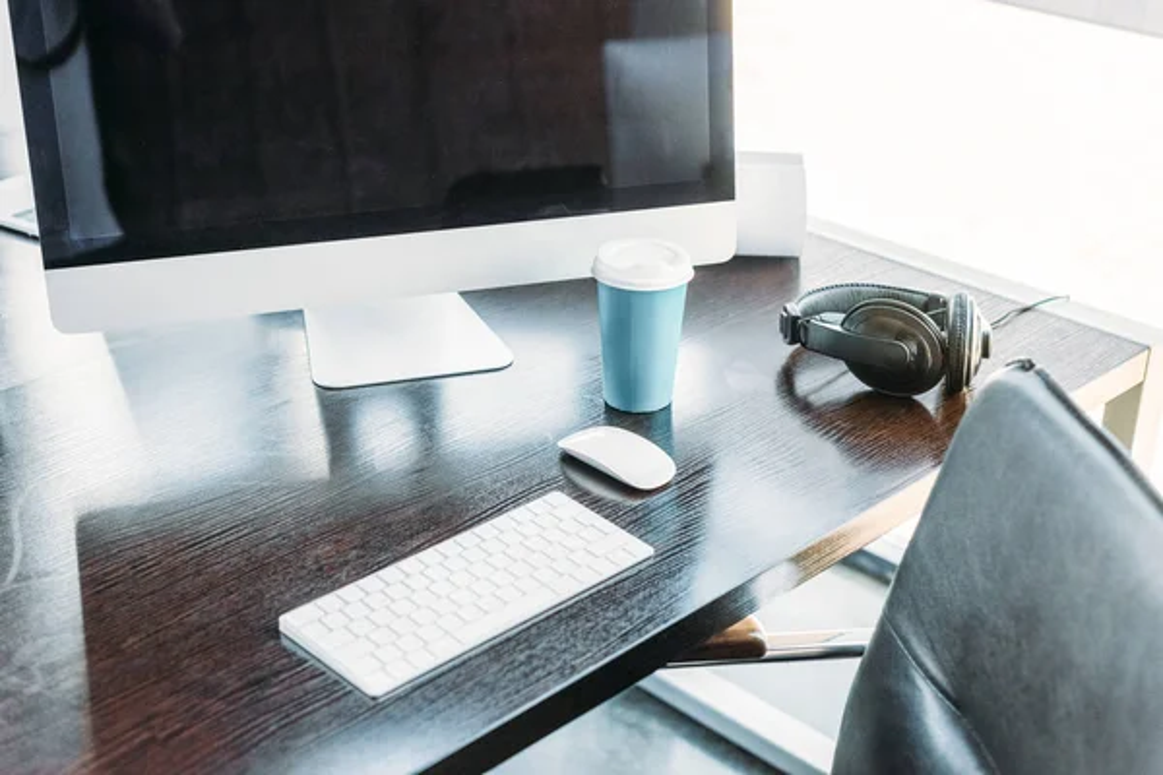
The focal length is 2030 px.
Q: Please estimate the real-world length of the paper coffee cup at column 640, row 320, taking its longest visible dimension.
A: 0.5 feet
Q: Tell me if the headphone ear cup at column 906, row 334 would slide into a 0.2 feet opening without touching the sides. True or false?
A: false
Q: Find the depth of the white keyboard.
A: 4.8 feet
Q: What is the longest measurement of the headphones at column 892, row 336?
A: 0.6 feet
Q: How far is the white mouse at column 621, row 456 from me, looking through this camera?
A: 5.3 feet
